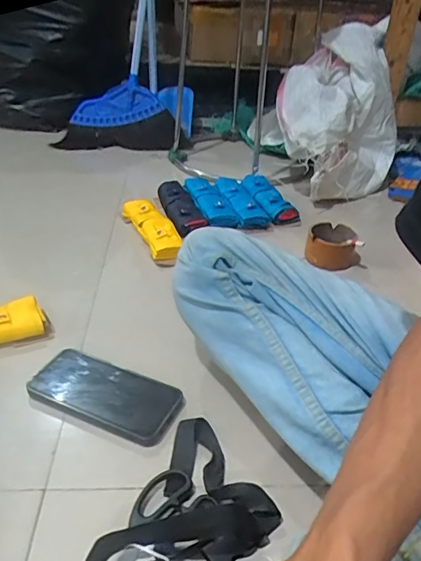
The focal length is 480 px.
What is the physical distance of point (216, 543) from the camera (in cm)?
39.8

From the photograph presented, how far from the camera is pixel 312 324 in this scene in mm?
457

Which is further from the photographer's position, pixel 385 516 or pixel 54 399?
pixel 54 399

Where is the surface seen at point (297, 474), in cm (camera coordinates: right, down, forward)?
(8.7, 19.5, 47.2)

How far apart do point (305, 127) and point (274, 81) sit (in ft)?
2.130

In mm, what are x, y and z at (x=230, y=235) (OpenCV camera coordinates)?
(23, -51, 548)

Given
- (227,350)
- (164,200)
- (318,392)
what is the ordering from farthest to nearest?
(164,200), (227,350), (318,392)

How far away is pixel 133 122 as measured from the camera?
1309 millimetres

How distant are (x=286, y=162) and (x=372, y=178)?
23.1 centimetres

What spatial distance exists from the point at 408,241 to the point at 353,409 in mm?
149

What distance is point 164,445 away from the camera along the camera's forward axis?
49.1 cm

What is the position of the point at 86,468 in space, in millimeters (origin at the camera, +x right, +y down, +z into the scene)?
(-122, 185, 465)

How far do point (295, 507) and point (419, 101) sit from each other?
1.153m

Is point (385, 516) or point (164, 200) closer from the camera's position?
point (385, 516)

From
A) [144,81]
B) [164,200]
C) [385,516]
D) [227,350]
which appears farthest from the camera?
[144,81]

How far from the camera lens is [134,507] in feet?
1.397

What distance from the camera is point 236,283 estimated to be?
1.627ft

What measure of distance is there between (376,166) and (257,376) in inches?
34.00

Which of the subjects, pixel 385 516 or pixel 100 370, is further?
pixel 100 370

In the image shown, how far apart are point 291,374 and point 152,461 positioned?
6.75 inches

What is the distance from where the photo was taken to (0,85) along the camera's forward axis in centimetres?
137.6

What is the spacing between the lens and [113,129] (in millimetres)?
1299

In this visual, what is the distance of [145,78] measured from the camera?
4.814 ft
